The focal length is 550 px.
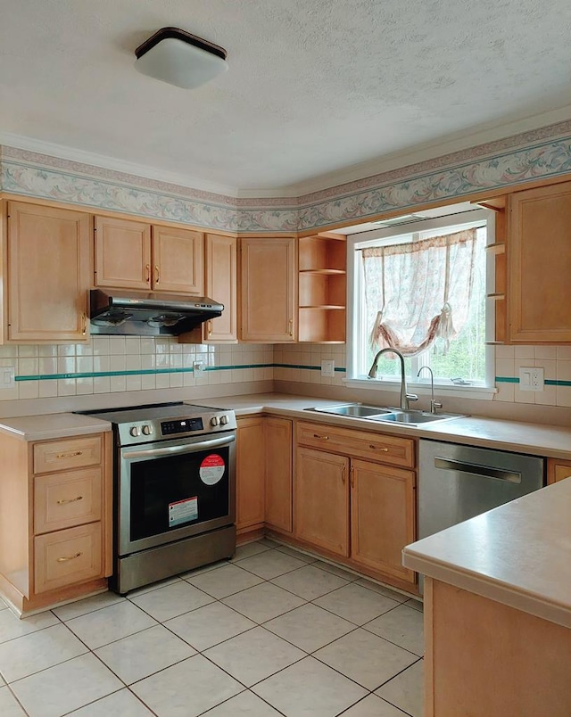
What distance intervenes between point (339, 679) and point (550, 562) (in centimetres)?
141

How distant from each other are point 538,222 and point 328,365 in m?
1.91

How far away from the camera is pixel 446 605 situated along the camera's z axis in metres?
1.22

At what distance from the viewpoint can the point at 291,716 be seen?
2035 mm

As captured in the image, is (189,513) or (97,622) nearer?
(97,622)

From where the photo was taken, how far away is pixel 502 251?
2934mm

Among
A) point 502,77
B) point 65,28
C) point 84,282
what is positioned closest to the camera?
point 65,28

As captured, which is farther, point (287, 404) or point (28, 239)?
point (287, 404)

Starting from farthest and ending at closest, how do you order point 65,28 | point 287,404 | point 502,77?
point 287,404, point 502,77, point 65,28

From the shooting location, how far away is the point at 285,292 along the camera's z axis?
397cm

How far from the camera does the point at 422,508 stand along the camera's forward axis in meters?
2.85

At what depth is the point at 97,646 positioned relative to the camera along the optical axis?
2.48 metres

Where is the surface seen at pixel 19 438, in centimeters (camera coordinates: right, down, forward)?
(-135, 40, 279)

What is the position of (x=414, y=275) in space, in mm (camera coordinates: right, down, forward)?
(870, -563, 3730)

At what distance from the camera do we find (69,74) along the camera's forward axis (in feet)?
7.48

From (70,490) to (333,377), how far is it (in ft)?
6.73

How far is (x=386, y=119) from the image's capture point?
2.76 m

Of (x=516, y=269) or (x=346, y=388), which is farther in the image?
(x=346, y=388)

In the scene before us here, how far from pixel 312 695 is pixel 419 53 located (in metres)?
2.52

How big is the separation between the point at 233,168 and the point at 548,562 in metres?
3.00

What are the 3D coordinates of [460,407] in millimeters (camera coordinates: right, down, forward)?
(1069, 302, 3369)

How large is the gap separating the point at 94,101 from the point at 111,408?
1836mm

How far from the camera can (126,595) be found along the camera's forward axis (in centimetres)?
300
